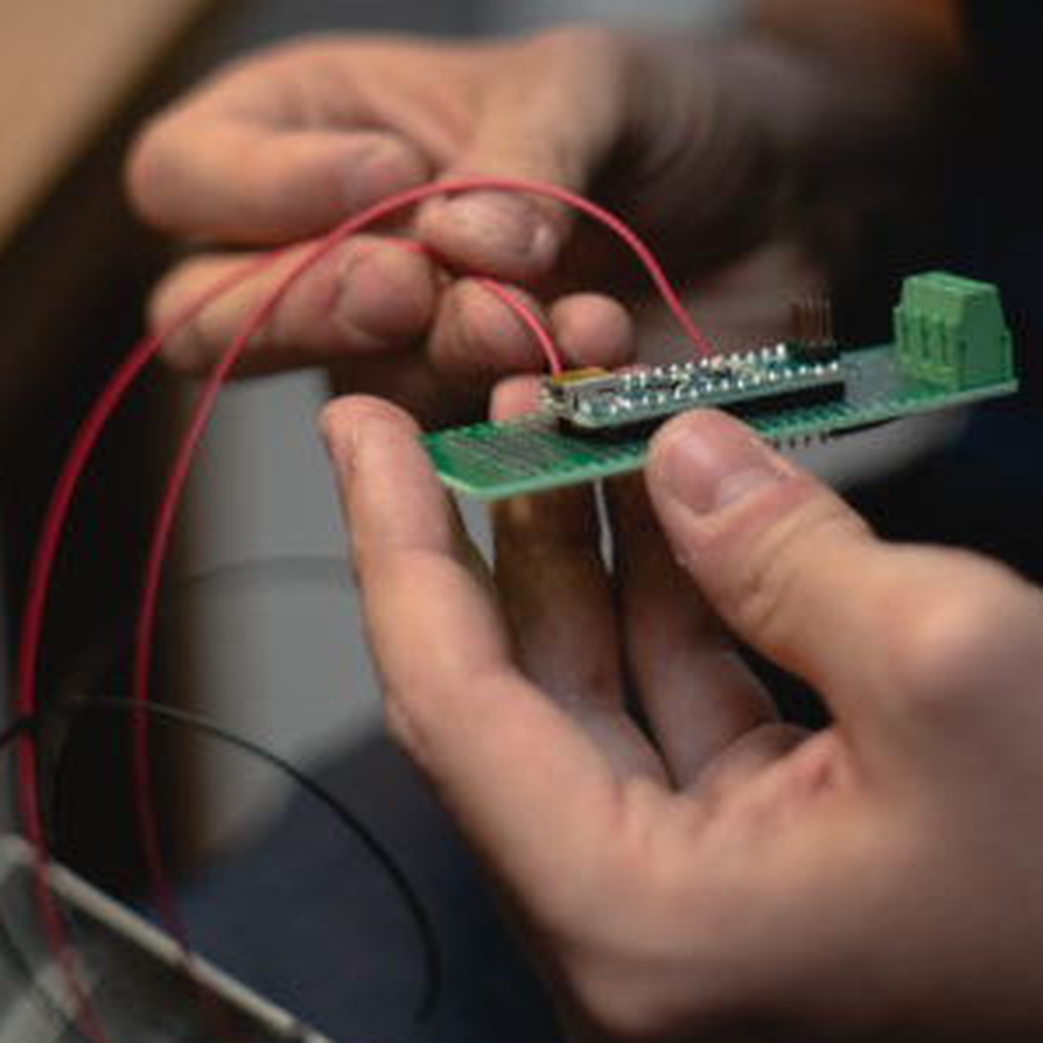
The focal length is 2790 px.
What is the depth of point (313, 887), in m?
0.564
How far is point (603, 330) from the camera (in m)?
0.483
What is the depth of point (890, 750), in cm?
41.3
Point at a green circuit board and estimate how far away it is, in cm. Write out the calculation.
Location: (852, 400)
Endpoints: (446, 477), (1006, 337)
Span in the image = sqrt((1006 - 446)^2 + (477 - 337)^2) = 577 px
Actual span ≈ 9.6 cm
Distance = focal length * actual span / span in the image = 2790 * 9.6 / 577 = 46.4 cm
